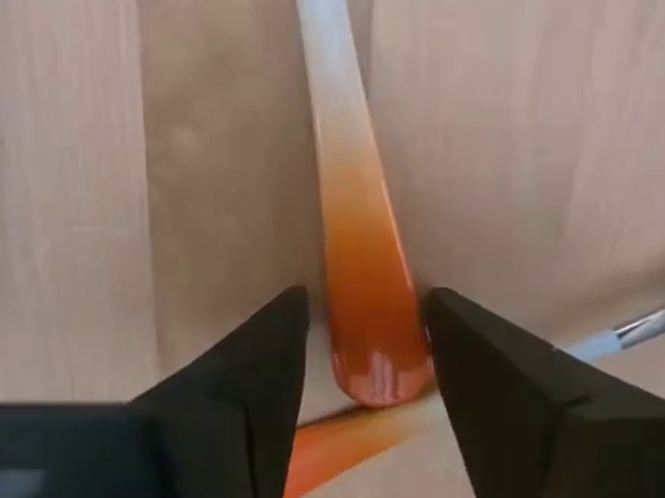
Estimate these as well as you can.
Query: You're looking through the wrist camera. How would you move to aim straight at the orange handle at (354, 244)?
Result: Left by 0.3 cm; up by 2.3 cm
